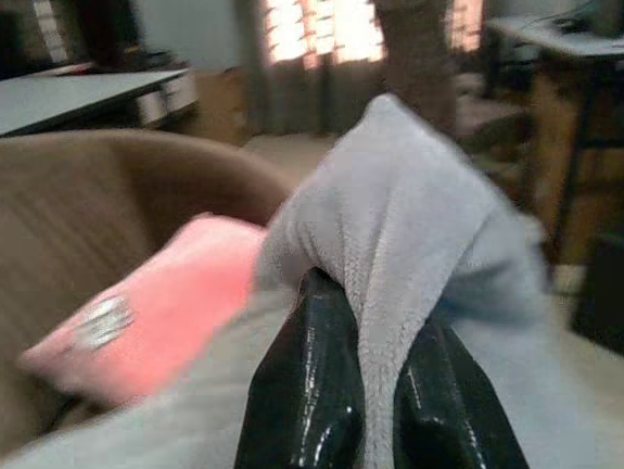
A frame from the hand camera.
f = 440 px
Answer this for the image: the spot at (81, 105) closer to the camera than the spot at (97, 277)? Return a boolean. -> false
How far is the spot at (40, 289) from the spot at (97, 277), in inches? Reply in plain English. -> A string stretched from the spot at (40, 289) to the spot at (97, 277) would measure 3.4 inches.
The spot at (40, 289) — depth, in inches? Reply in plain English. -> The distance from the camera to the spot at (40, 289) is 24.8 inches.
